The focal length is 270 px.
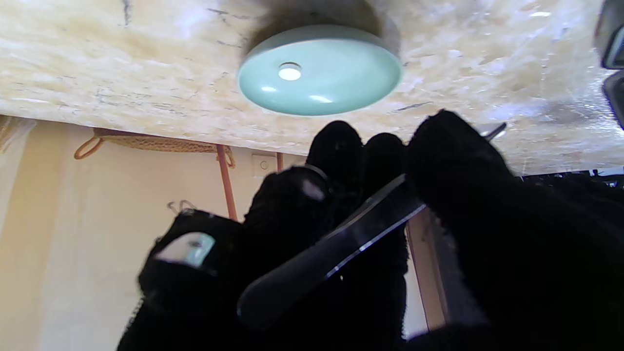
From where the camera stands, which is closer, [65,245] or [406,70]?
[406,70]

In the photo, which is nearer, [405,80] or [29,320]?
[405,80]

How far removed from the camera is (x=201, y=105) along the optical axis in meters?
0.252

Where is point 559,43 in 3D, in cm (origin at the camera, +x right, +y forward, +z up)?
(15.5, 15.6, 7.8)

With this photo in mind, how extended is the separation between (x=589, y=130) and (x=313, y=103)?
37.8 cm

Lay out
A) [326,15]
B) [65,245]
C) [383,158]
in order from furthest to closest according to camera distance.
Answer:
[65,245]
[326,15]
[383,158]

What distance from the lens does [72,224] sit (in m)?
0.281

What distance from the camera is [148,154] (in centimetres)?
34.8

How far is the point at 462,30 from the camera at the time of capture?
146mm

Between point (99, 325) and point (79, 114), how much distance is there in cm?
21.8

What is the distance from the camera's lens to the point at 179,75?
0.195 m

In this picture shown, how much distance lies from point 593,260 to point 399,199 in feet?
0.145

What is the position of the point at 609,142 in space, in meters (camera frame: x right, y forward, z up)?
(0.462, 0.389, 0.048)

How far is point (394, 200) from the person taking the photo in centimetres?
8.3

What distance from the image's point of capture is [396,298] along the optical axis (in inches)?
3.77

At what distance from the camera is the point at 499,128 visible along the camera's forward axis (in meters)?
0.326

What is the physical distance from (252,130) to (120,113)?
139 mm

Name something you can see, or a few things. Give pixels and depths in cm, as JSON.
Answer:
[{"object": "green dish", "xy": [319, 70], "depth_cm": 16.8}]
